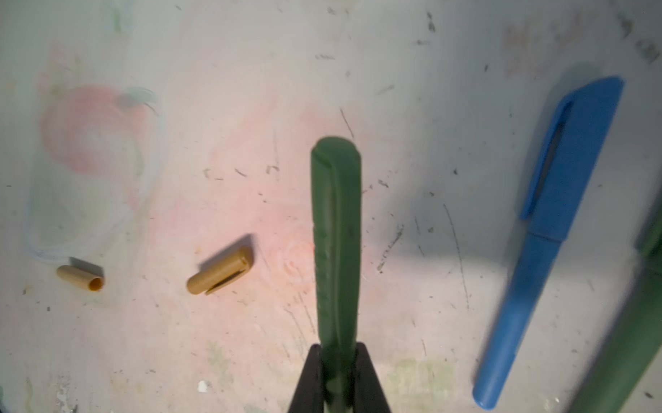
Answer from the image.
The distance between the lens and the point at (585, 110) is 3.6 in.
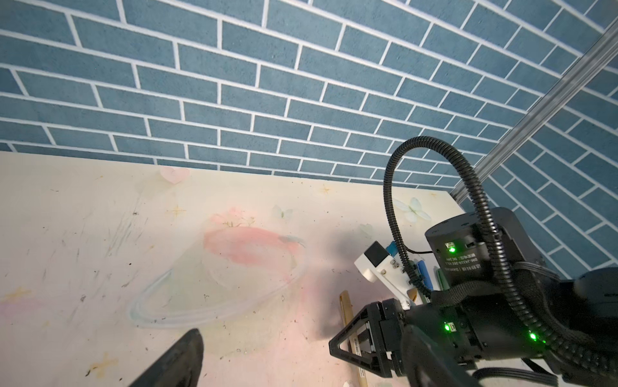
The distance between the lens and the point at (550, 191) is 21.3 in.
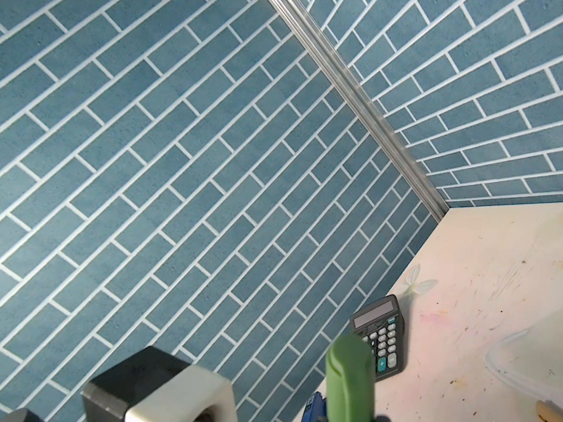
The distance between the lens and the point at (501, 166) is 21.5 in.
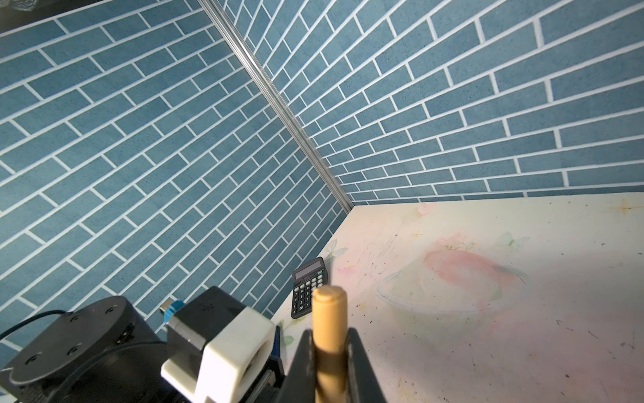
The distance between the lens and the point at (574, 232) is 14.5 in.
